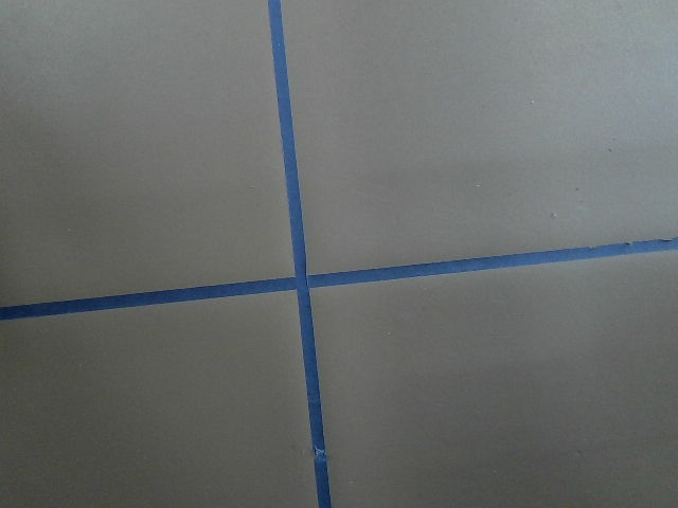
(1) Guess how far pixel (355, 354) is from the lens. Measure in mm. Tell me briefly.
Solution: That's 388 millimeters.
(2) Guess how far pixel (123, 259) is from the lens. Measure in mm. Tell me briefly.
Solution: That's 380 millimeters.
(3) Guess how far pixel (244, 303) is from the lens. Measure in mm. Tell me briefly.
Solution: That's 384 millimeters.
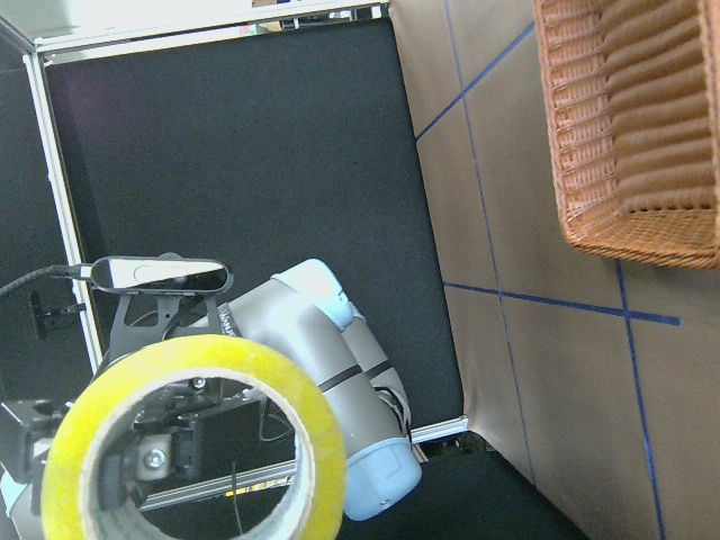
(4) Guess how far pixel (402, 358) is from the lens. Measure in mm. Tell me briefly.
Solution: That's 1467 millimeters.
(5) Guess how far pixel (566, 281) is from the lens. Measure in mm. Tell me briefly.
Solution: That's 777 millimeters.
(6) Guess how far pixel (93, 242) is from the lens. Measure in mm. Tell me briefly.
Solution: That's 1375 millimeters.
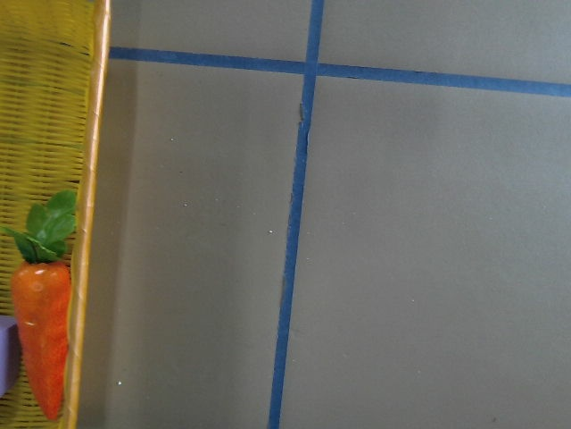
(7) Guess how far pixel (466, 14) is from the lens. Measure in mm. Tell me briefly.
Solution: That's 340 millimeters.
(8) Guess how far pixel (236, 369) is from the lens. Measure in mm. Tell me briefly.
Solution: That's 367 millimeters.
(9) Guess how far pixel (211, 109) is from the lens. Measure in mm. Tell me briefly.
Solution: That's 352 millimeters.
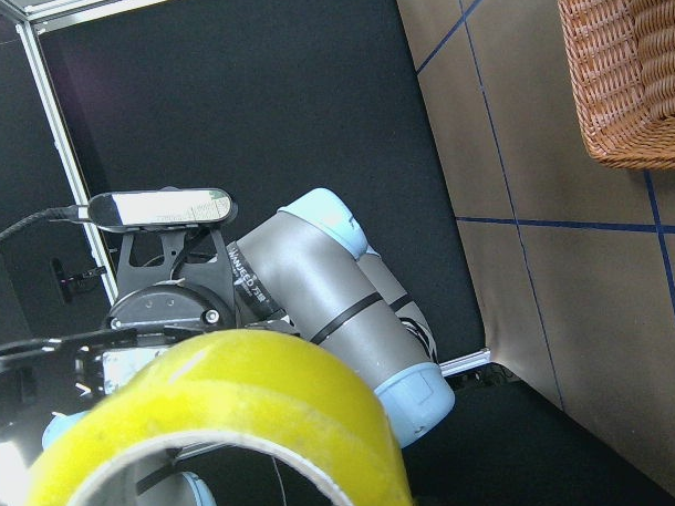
(10) Guess how far pixel (480, 131) is from the lens. Measure in mm. Tell me briefly.
Solution: That's 1039 millimeters.
(11) Guess how far pixel (502, 86) is from the lens. Measure in mm. Tell me briefly.
Solution: That's 885 millimeters.
(12) Guess how far pixel (253, 19) is from the lens. Measure in mm. Tell me briefly.
Solution: That's 1342 millimeters.
